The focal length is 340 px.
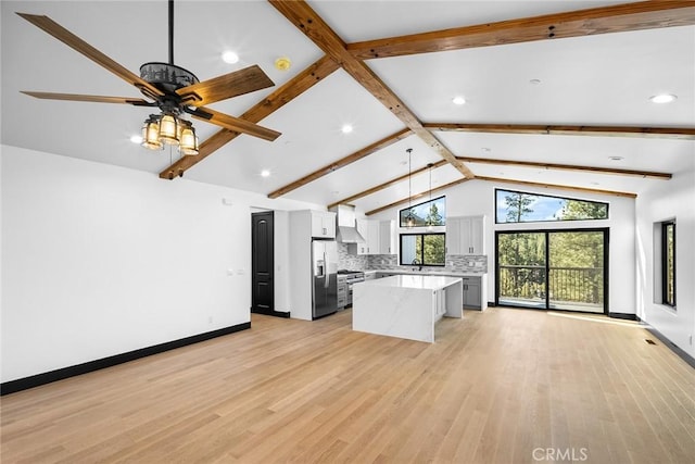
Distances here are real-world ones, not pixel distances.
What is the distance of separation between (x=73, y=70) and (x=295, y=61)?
1.80m

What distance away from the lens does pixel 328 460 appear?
2.39 meters

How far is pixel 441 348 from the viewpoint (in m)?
4.93

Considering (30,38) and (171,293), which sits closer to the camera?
(30,38)

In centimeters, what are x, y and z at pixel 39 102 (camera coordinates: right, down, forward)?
(-281, -118, 307)

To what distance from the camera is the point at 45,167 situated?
376cm

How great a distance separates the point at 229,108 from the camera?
144 inches

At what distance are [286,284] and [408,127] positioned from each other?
407cm

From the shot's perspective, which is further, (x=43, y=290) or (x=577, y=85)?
(x=43, y=290)

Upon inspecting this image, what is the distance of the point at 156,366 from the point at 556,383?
187 inches

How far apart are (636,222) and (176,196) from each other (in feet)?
28.0

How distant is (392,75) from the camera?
136 inches

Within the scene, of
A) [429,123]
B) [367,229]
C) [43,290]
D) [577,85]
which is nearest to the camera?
[577,85]

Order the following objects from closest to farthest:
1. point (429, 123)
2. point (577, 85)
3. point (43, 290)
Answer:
point (577, 85)
point (43, 290)
point (429, 123)

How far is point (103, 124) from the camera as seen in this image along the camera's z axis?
356 centimetres

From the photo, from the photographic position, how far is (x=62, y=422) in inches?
116

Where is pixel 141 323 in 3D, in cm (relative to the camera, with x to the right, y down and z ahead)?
(-282, 125, 461)

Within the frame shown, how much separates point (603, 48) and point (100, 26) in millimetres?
3583

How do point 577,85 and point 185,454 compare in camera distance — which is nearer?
point 185,454

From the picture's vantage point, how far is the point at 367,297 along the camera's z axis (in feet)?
19.1

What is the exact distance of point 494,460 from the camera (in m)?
2.39

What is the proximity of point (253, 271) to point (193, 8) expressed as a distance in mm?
5901

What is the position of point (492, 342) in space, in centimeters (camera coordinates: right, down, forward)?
(224, 171, 520)
